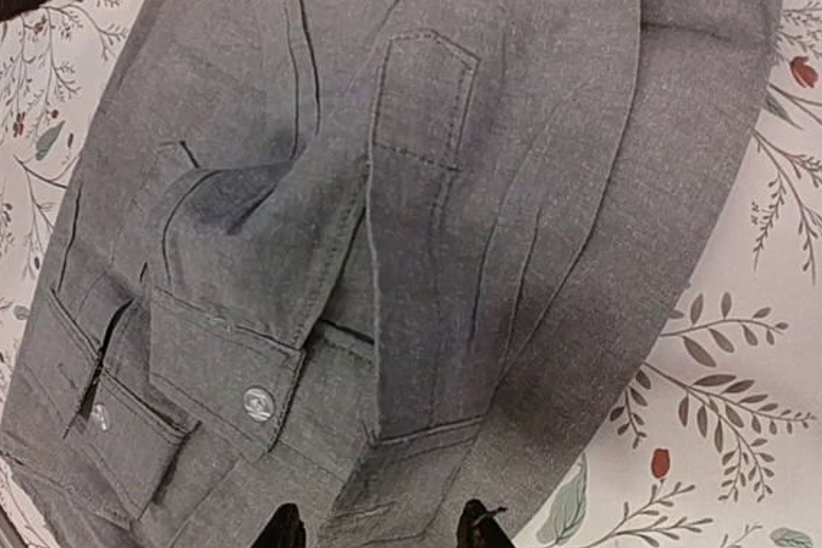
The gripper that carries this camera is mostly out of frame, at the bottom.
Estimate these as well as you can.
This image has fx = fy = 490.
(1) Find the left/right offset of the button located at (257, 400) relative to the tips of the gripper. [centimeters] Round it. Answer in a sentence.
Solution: Taken left-right from the claw, the button located at (257, 400) is located 4 centimeters to the left.
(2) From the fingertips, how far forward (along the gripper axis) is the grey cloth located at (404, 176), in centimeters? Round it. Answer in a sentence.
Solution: Looking down the gripper's axis, the fingertips are behind the grey cloth located at (404, 176) by 5 centimeters.
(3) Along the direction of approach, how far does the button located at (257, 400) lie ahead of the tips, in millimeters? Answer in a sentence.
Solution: The gripper's remaining advance to be level with the button located at (257, 400) is 59 millimeters.
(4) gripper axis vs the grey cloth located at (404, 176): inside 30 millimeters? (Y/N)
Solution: N
